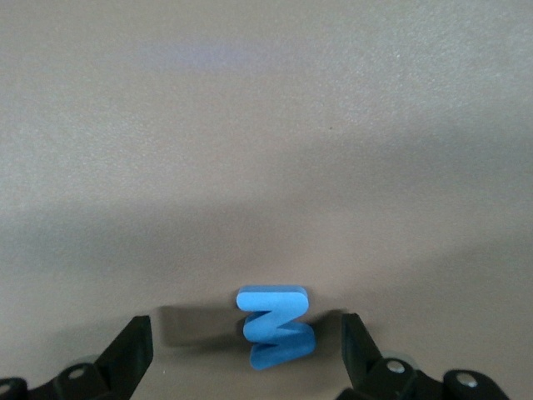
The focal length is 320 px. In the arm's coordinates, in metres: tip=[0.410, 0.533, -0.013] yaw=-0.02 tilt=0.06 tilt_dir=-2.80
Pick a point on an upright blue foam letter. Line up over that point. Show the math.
Upright blue foam letter: pixel (275, 327)
Going straight down, the gripper lands at: (247, 318)
Gap right in the picture ≈ 0.015 m
Gap up in the picture ≈ 0.004 m
Picture right, in the arm's axes = (cos(yaw), sin(yaw)) = (cos(-0.02), sin(-0.02)) = (1.000, -0.020)
Picture up, in the arm's axes = (-sin(yaw), cos(yaw)) = (0.020, 1.000)
Move = gap right × picture right + gap up × picture up = 0.015 × (1.000, -0.020) + 0.004 × (0.020, 1.000) = (0.015, 0.004) m
Target = tip + move = (0.410, 0.533) + (0.015, 0.004) = (0.425, 0.537) m
Length of the move = √(0.015² + 0.004²) = 0.016 m
Lined up before the move (within 0.02 m)? 0.016 < 0.02, so yes
